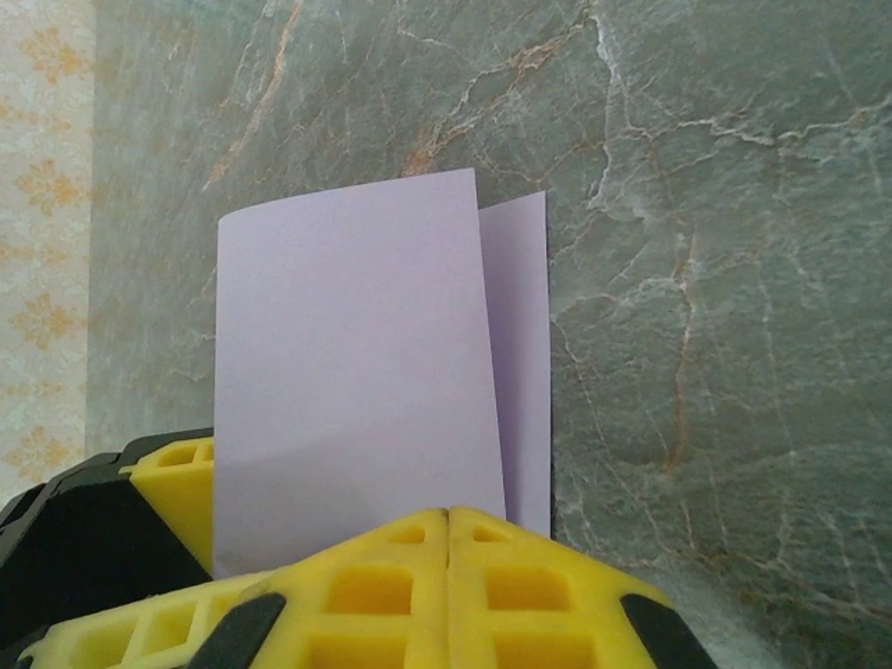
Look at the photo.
Could you tell me the side and height adjustment to line the gripper up with the paper near (512, 226)? No need to be exact.
Right: 1 cm / up: 4 cm.

Given the gripper's current pointing direction, how far ahead of the fingertips is the paper near (512, 226)? No need to be exact.
About 5 cm.

